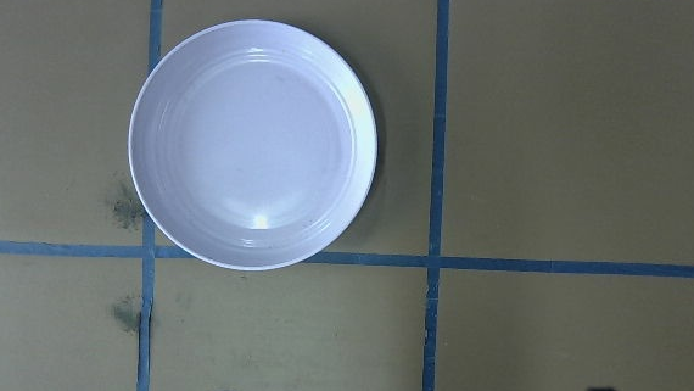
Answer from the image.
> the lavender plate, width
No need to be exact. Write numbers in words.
one hundred ninety-eight millimetres
